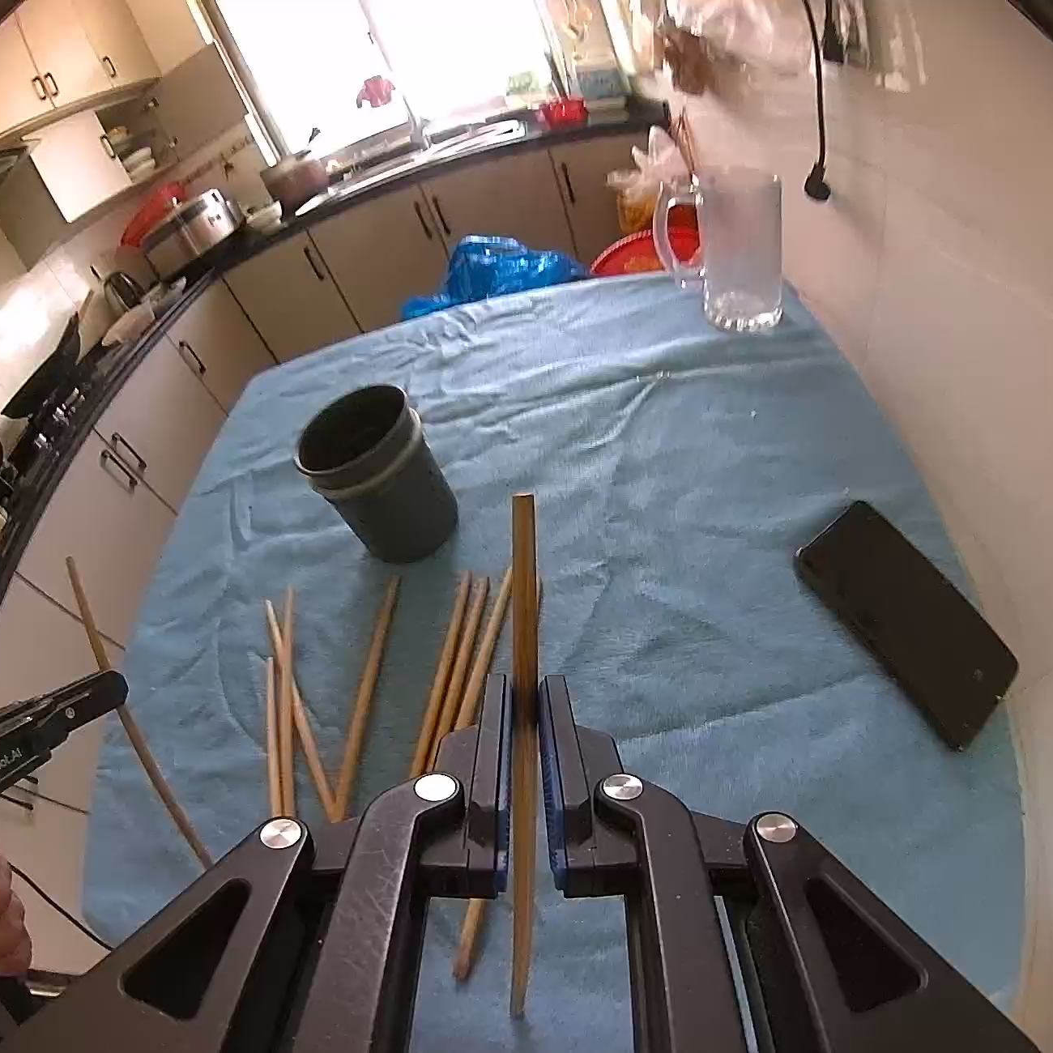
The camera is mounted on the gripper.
**Question:** If you cut the photo in half but wanted to keep the black phone, which half would you keep, left or right? Return JSON.
**Answer:** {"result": "right"}

**Question:** If the black phone were dragged vertically to the bottom of the photo, would the bottom-right quarter contain it? Return JSON.
**Answer:** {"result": "yes"}

